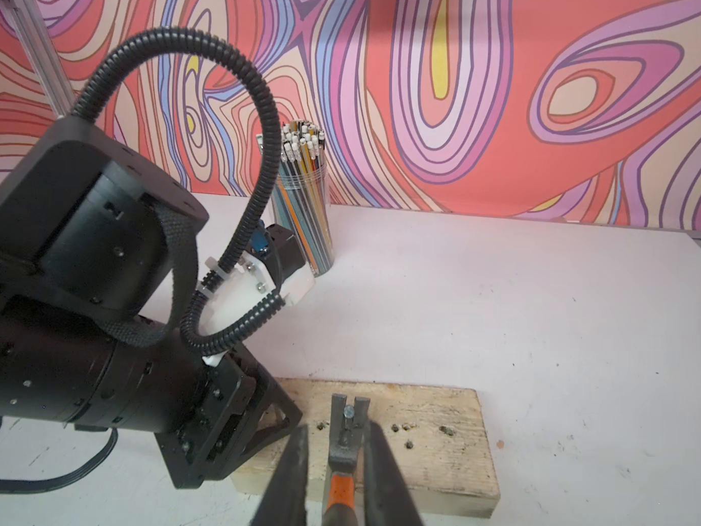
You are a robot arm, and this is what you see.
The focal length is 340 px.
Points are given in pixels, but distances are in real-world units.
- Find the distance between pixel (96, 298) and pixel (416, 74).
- 54.4cm.
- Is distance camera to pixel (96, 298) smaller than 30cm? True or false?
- True.
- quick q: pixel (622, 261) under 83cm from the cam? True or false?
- True.
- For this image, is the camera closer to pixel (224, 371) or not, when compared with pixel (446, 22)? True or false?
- True.
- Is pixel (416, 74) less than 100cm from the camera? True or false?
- True.
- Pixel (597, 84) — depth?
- 50.3cm.
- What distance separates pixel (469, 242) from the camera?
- 54.1cm.
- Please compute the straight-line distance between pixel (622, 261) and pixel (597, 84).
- 24.3cm.
